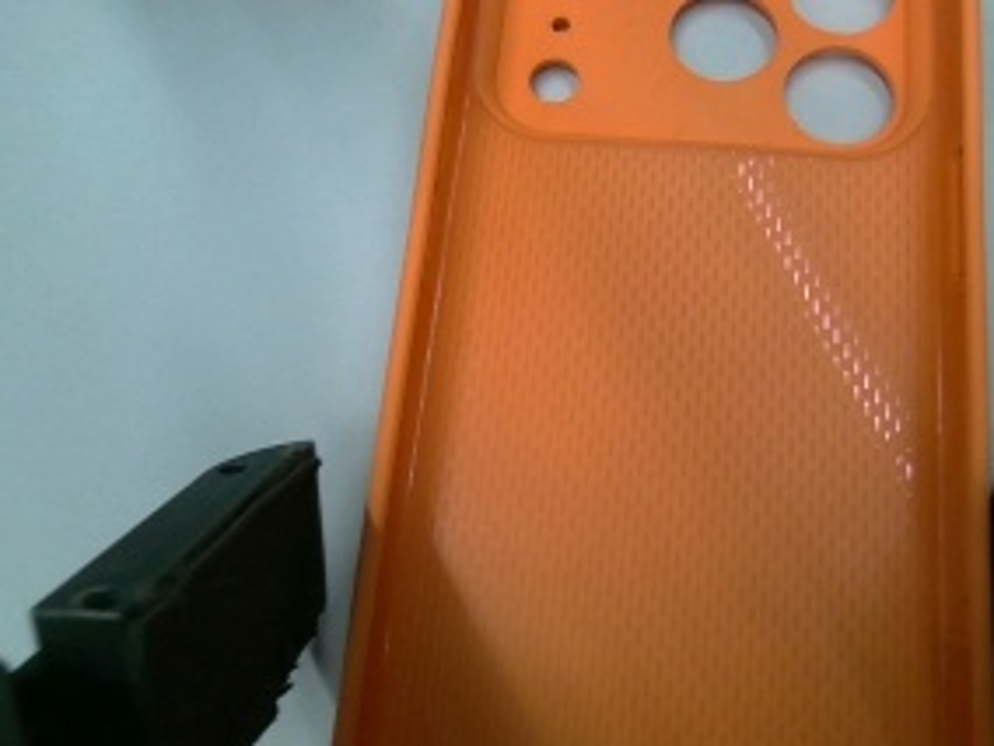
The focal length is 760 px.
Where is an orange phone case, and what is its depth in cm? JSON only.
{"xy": [673, 457], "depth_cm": 8.9}
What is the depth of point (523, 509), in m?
0.088
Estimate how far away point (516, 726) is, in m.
0.083
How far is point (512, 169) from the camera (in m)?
0.112
